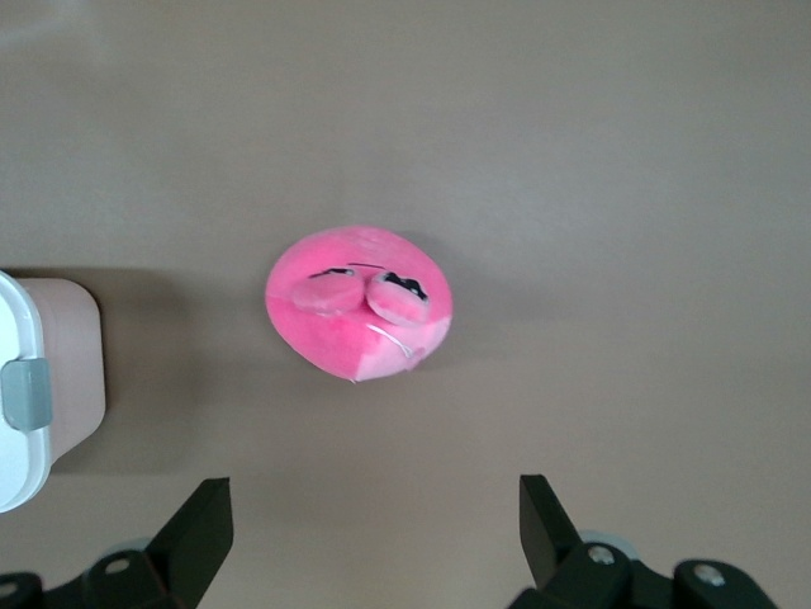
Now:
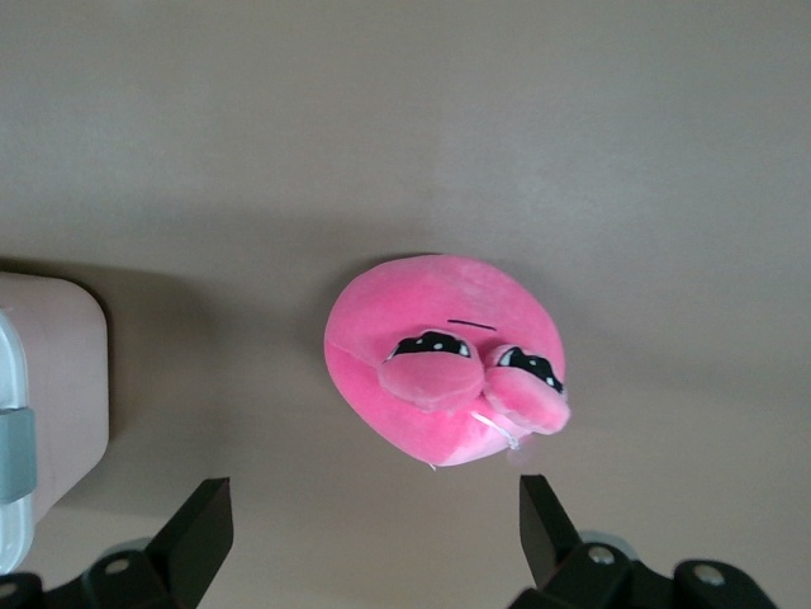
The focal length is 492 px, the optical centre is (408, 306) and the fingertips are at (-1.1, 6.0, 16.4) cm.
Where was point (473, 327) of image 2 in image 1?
[366, 267]
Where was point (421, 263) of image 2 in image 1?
[332, 231]
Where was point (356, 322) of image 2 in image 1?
[284, 275]
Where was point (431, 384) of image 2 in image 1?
[323, 291]
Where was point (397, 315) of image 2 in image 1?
[310, 263]
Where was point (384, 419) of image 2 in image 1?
[309, 343]
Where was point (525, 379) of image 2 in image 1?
[392, 288]
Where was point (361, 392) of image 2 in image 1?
[291, 325]
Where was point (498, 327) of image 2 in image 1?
[386, 267]
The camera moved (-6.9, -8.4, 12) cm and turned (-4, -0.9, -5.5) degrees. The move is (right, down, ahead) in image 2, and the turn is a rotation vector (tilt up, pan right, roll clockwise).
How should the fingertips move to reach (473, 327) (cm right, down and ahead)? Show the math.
In image 1: (366, 267)
Lens distortion: small
With the camera's turn undone = (366, 267) rotated by (4, 0.9, 5.5) degrees = (379, 229)
Shift in y = 229 − 327 = -98 px
Pixels from centre = 229 − 306 = -77 px
Depth = (focal length × move down − pixels from centre × move ahead) / shift = (492 × (-8.4) − (-77) × 12) / (-98) = (-4132.8 − (-924)) / (-98) = -3208.8 / (-98) = 32.7 cm
Right of the camera = (x − centre x) × depth / focal length = (473 − 408) × 32.7 / 492 = 4.3 cm
Down from the camera = (y − centre y) × depth / focal length = (327 − 306) × 32.7 / 492 = 1.4 cm
From the fingertips = (right, down, depth) − fingertips = (4.3, 1.4, 32.7) − (-1.1, 6.0, 16.4) = (5.4, -4.6, 16.3) cm
Between the fingers? no
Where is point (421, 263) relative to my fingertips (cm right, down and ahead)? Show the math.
In image 1: (332, 231)
Lens distortion: small
With the camera's turn undone = (332, 231) rotated by (4, 0.9, 5.5) degrees = (348, 189)
Shift in y = 189 − 263 = -74 px
Pixels from centre = 189 − 306 = -117 px
Depth = (focal length × move down − pixels from centre × move ahead) / shift = (492 × (-8.4) − (-117) × 12) / (-74) = (-4132.8 − (-1404)) / (-74) = -2728.8 / (-74) = 36.9 cm
Right of the camera = (x − centre x) × depth / focal length = (421 − 408) × 36.9 / 492 = 1.0 cm
Down from the camera = (y − centre y) × depth / focal length = (263 − 306) × 36.9 / 492 = -3.2 cm
From the fingertips = (right, down, depth) − fingertips = (1.0, -3.2, 36.9) − (-1.1, 6.0, 16.4) = (2.1, -9.2, 20.5) cm
Between the fingers? no
